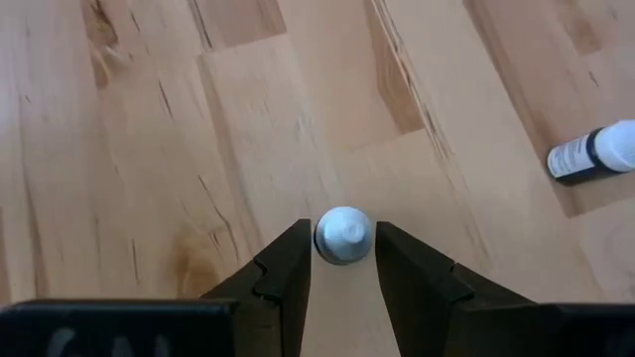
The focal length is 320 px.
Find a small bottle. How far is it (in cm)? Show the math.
Position in the image: (596, 157)
Edge pixels: (588, 134), (601, 178)
Size in the image = √((601 - 588)² + (178 - 134)²) = 46 px
Actual size ≈ 1.8 cm
Depth = focal length × actual size / size in the image = 320 × 1.8 / 46 = 12.5 cm
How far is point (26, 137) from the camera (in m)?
0.133
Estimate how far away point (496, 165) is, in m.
0.139
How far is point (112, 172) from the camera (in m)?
0.131
